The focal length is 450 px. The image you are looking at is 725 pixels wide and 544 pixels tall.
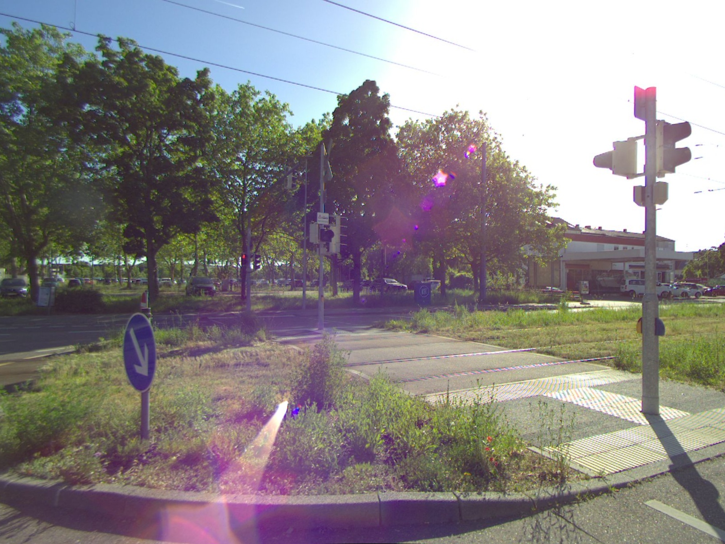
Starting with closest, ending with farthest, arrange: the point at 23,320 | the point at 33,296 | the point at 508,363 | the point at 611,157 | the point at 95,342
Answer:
the point at 611,157
the point at 508,363
the point at 95,342
the point at 23,320
the point at 33,296

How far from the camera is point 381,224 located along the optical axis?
25912 millimetres

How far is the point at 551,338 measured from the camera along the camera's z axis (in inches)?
422

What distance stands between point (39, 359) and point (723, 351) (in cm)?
1223

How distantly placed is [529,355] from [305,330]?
657 centimetres

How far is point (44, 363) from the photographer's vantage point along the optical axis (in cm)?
751

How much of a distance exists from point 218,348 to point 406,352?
12.4 ft

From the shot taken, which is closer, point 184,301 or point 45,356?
point 45,356

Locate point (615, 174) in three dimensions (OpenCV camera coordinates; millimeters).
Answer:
(2979, -1100, 5159)

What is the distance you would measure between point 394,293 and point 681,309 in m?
20.1

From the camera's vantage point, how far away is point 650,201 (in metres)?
4.86

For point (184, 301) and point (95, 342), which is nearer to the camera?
point (95, 342)

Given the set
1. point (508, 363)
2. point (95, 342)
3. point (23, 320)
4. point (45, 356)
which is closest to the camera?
point (508, 363)

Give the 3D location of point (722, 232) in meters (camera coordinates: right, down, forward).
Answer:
(50.96, -5.40, 61.27)

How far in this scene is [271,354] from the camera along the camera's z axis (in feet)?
27.1

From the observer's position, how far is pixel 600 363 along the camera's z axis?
25.3 ft

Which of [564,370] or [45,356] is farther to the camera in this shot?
[45,356]

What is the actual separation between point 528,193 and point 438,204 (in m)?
13.1

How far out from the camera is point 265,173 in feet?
90.5

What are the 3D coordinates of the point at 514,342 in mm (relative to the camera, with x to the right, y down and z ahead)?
(3471, 1547, 10000)

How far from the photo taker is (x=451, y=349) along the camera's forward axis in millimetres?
9197

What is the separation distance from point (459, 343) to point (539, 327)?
4.30 m

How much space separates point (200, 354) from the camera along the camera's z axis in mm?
8455
